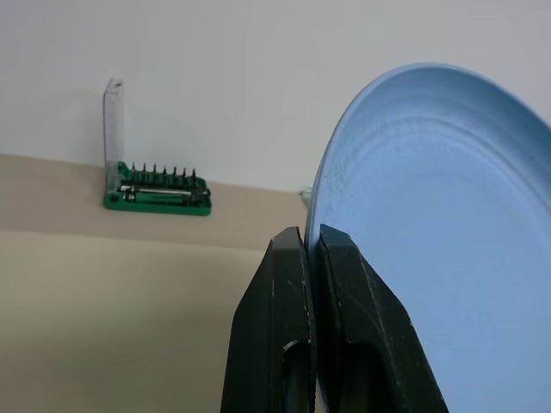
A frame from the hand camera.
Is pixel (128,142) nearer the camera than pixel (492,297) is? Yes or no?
No
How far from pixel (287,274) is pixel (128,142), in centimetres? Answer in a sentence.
I'd say 56.8 centimetres.
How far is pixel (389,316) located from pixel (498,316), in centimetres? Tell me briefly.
Somewhere around 11.2 centimetres.
